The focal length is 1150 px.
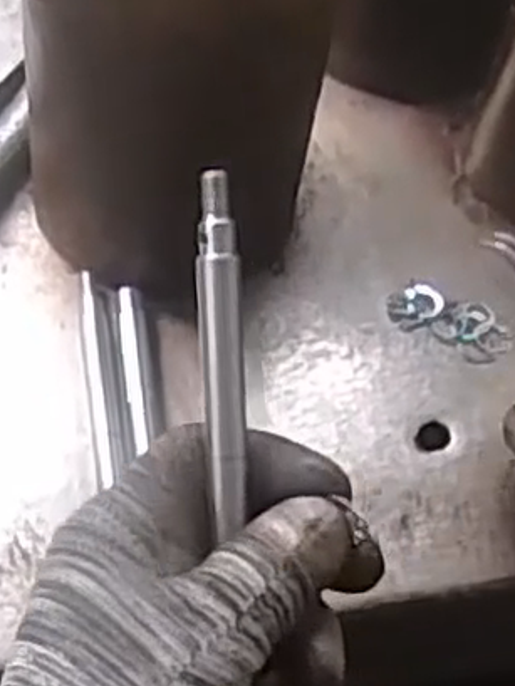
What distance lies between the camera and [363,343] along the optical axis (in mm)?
473

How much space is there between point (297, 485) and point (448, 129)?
0.908ft

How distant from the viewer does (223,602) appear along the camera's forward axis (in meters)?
0.28

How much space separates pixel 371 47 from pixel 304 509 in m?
0.29

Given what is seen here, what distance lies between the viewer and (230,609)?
0.28m

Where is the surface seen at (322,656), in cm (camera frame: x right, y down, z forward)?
(1.7, 8.2, 30.2)

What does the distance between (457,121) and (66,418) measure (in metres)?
0.23

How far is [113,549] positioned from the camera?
0.975 ft

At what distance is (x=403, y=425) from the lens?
456 mm

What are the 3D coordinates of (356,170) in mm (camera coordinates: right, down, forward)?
(44, -77, 525)

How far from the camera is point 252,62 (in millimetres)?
370

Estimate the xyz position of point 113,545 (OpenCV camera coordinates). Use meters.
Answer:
(-0.038, 0.053, 0.298)

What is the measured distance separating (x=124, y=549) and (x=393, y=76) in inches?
12.53

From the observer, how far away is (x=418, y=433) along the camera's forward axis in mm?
456

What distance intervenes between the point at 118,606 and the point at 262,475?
0.06 metres

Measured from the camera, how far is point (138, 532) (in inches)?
11.93

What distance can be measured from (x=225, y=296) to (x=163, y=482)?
54 millimetres

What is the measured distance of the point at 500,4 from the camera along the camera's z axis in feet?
1.65
